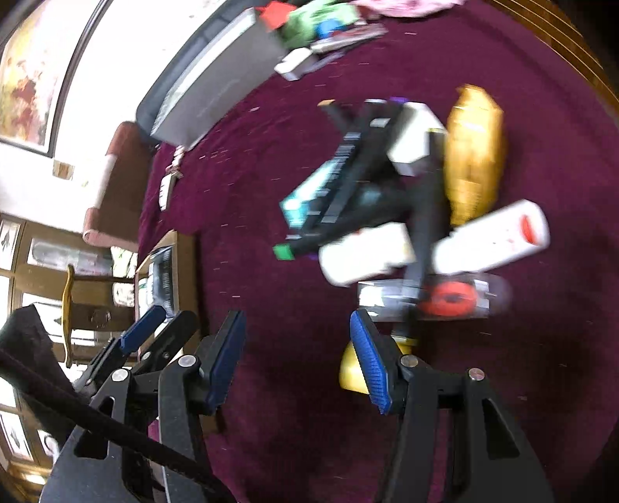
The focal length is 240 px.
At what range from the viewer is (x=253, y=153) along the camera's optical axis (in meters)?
0.299

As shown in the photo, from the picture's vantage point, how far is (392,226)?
15.0 centimetres

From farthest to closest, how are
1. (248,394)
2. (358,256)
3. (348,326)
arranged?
(248,394)
(348,326)
(358,256)

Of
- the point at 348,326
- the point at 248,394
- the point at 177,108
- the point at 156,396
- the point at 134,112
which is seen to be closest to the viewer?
the point at 156,396

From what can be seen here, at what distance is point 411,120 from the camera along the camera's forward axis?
0.514ft

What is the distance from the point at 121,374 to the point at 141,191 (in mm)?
1662

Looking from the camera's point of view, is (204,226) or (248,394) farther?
(204,226)

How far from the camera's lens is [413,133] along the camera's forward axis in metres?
0.155

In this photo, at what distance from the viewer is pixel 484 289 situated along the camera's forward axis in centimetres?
12.3

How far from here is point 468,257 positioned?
123 millimetres

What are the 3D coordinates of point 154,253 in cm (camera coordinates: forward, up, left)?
(33.2, -0.1, 25.0)

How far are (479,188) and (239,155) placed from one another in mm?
305

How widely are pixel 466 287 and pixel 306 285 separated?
0.134 meters

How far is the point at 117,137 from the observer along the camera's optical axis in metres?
1.165

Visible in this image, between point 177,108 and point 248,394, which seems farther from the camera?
point 177,108

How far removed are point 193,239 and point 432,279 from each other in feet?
1.079

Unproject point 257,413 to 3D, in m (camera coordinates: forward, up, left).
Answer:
(0.215, -0.177, 0.055)

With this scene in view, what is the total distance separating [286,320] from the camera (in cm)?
21.8

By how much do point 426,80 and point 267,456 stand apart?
0.435 meters

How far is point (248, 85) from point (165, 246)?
0.973ft

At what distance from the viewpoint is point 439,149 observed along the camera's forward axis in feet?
0.456

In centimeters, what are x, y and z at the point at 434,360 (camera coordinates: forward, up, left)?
(14.0, -7.5, -8.8)

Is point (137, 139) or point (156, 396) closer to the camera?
point (156, 396)
